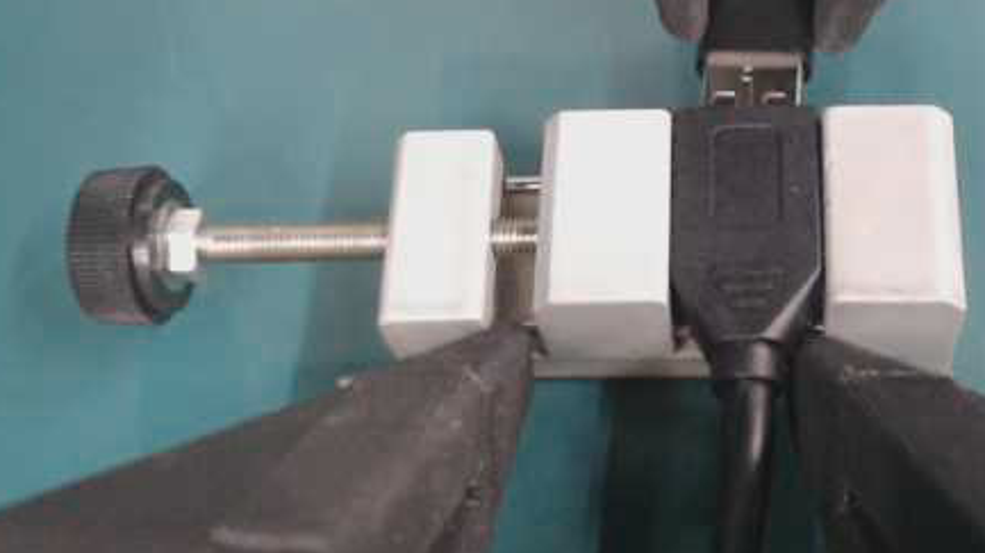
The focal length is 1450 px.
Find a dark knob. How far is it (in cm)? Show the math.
Position in the image: (117, 281)
Edges: (128, 169), (128, 324)
Span in the image = 324 − 169 = 155 px
Actual span ≈ 1.7 cm
Depth = focal length × actual span ÷ span in the image = 1450 × 1.7 ÷ 155 = 15.9 cm
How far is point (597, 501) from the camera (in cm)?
16.3
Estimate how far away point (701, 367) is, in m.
0.16
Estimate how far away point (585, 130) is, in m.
0.16
